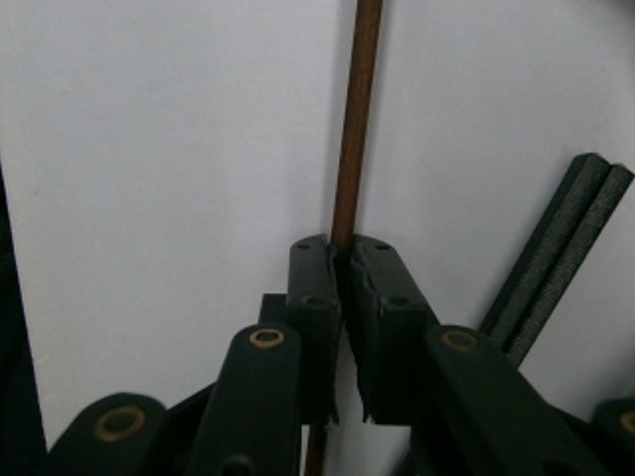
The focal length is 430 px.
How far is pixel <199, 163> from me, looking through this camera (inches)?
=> 4.1 in
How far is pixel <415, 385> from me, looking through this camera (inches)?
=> 2.8 in
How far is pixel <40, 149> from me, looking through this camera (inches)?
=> 4.0 in
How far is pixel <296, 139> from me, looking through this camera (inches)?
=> 4.1 in
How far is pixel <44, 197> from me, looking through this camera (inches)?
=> 4.1 in
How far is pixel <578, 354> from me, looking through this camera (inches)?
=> 4.4 in
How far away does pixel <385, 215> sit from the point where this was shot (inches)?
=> 4.2 in
